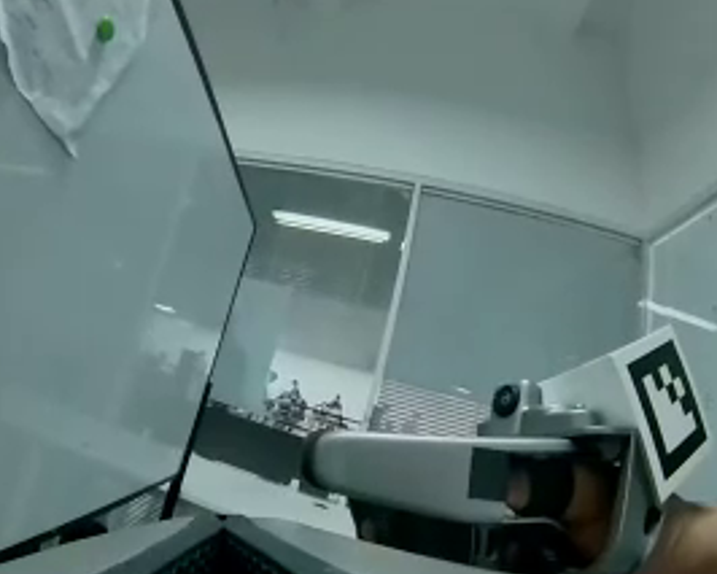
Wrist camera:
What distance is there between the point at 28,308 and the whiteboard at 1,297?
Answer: It comes to 47 millimetres.
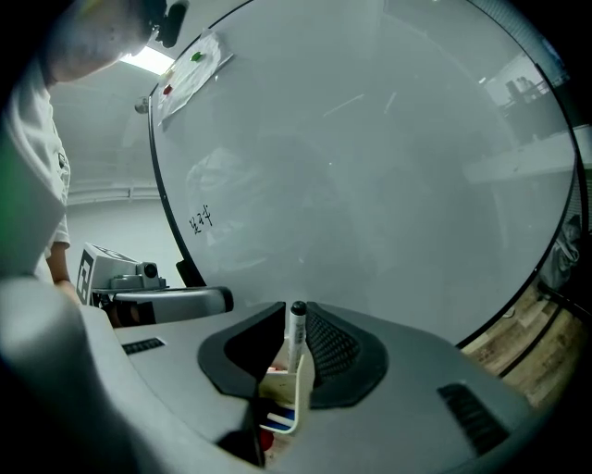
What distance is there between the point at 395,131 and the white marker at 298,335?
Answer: It comes to 196 millimetres.
